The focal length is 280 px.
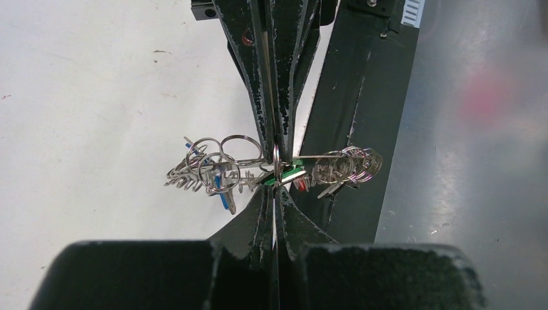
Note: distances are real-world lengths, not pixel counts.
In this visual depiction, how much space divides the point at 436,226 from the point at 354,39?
29.5 centimetres

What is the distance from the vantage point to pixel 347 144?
0.39 metres

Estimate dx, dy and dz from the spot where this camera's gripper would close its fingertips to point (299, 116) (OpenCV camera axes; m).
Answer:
(0.032, -0.076, 0.248)

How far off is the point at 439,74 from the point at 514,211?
8.82 inches

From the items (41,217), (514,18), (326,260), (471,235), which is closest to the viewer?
(326,260)

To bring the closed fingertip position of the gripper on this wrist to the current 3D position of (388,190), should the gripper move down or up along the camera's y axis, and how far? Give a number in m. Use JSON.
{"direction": "down", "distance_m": 0.027}

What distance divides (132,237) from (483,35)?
23.47 inches

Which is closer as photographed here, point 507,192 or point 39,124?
point 39,124

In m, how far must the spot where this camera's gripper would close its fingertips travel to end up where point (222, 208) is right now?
0.24

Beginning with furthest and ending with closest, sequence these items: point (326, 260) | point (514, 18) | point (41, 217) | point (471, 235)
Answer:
point (514, 18) > point (471, 235) > point (41, 217) > point (326, 260)

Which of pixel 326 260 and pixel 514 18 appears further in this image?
pixel 514 18

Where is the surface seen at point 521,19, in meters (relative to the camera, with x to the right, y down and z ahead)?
(0.392, -0.224, 0.447)

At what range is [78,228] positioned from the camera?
354 millimetres

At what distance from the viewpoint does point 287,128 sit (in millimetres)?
120

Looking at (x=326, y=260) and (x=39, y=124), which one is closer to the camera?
(x=326, y=260)

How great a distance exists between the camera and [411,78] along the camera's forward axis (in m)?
0.42

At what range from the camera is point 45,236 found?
13.77 inches

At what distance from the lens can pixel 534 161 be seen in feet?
1.34

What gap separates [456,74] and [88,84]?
1.763ft

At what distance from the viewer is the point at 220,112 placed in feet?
1.27

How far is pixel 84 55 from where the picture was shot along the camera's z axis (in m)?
0.39

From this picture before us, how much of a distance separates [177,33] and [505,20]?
514 mm

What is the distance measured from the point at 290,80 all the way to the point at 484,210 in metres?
0.42

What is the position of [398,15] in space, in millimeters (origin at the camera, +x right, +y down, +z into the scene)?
(188, -222, 434)

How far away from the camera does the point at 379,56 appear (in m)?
0.42

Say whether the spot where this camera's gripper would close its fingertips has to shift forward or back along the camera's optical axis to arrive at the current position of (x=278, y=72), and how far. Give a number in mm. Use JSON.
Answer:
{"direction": "back", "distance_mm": 40}

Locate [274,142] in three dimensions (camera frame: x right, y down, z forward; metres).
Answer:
(-0.001, -0.007, 0.124)
